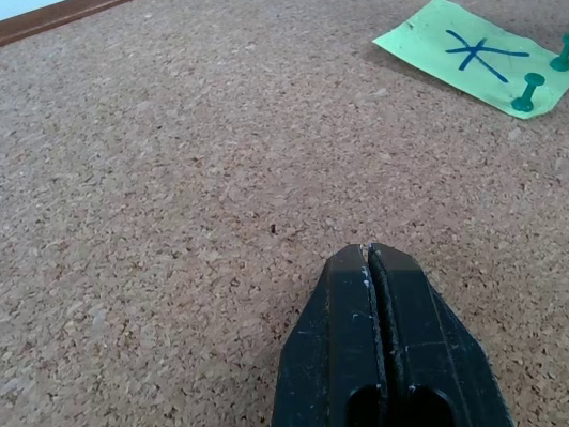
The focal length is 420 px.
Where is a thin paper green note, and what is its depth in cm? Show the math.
Pixel: (489, 60)
Opposite edges: (403, 23), (561, 95)
Size in the image = sqrt((561 - 403)^2 + (95 - 23)^2) = 174 px
Real size: about 7.4 cm
Depth = focal length * real size / size in the image = 420 * 7.4 / 174 = 17.9 cm
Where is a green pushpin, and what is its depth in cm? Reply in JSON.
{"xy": [559, 64], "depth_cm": 17.1}
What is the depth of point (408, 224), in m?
0.120
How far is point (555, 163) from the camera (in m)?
0.138
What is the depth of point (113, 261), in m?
0.110
